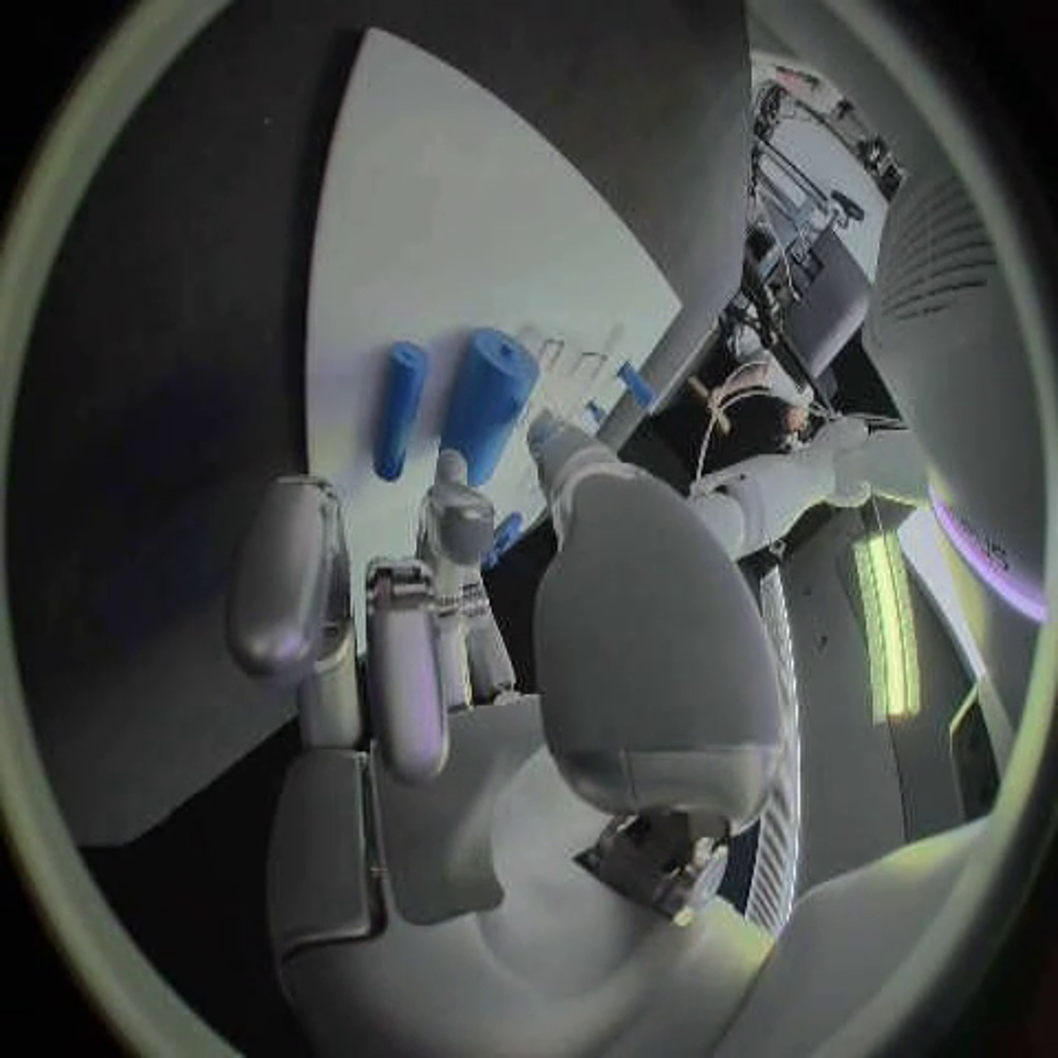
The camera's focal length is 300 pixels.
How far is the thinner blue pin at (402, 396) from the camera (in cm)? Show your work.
Actual size ≈ 4.7 cm
Opposite edges: (390, 479), (410, 344)
Size in pixels = √((410 − 390)² + (479 − 344)²) = 136 px
Distance = focal length × actual size ÷ size in pixels = 300 × 4.7 ÷ 136 = 10.4 cm
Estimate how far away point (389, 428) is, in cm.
10.5
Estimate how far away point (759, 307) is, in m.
0.529
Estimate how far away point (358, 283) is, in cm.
7.0
